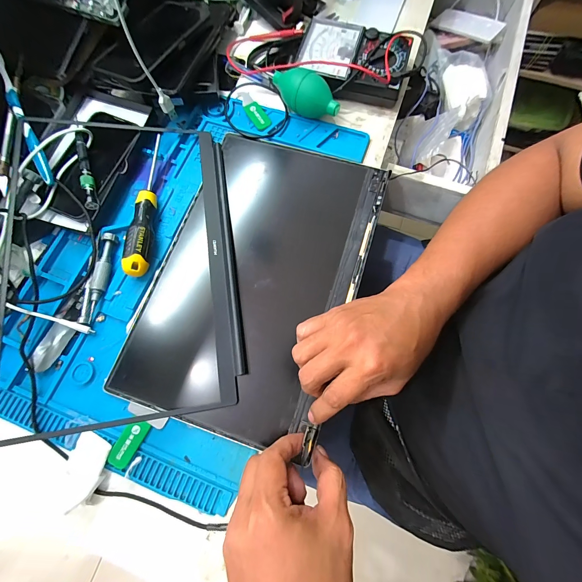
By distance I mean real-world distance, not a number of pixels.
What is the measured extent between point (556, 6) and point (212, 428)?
4.090 feet

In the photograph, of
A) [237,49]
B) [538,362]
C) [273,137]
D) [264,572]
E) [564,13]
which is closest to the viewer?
[264,572]

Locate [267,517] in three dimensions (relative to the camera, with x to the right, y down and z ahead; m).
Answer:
(-0.016, 0.151, 0.186)

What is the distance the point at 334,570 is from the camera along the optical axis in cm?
18.1

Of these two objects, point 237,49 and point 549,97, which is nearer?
point 237,49

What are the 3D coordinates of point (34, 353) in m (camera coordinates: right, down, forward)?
(-0.279, 0.068, 0.304)

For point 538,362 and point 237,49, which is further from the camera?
point 237,49

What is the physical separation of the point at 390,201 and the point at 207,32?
368 millimetres

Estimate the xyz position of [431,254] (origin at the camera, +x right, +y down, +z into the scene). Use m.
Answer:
(0.144, -0.037, 0.285)

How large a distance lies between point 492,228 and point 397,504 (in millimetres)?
366

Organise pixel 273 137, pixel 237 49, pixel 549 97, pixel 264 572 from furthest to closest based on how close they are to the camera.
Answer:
pixel 549 97
pixel 237 49
pixel 273 137
pixel 264 572

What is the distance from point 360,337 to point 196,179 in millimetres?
293

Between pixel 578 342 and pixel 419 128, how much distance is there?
1.378 feet

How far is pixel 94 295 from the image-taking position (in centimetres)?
31.4

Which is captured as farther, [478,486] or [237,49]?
[237,49]

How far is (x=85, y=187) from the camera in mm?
334

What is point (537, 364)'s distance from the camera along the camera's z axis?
0.208 metres

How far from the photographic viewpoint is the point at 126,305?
0.320m

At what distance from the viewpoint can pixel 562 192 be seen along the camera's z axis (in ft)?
0.895

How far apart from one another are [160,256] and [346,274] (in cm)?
22.3

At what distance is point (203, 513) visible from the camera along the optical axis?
10.54 inches

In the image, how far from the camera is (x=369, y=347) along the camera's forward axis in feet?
0.741

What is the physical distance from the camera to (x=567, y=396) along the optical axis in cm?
18.4
